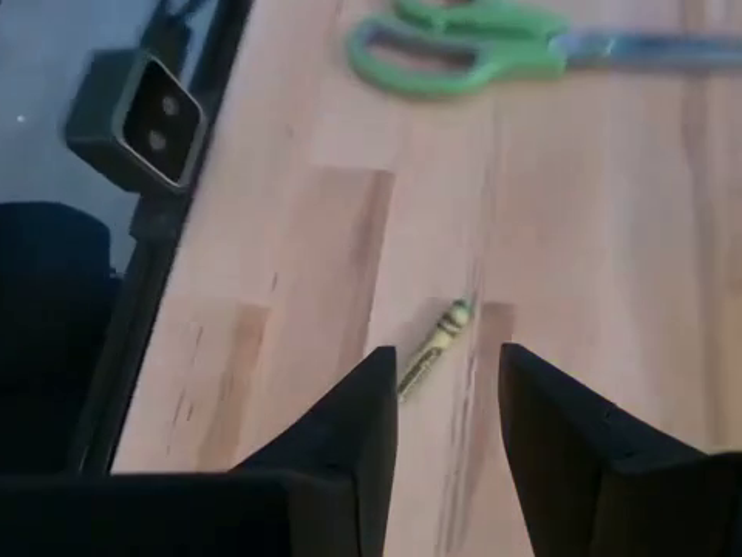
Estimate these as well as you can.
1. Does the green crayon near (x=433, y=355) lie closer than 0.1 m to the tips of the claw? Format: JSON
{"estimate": true}
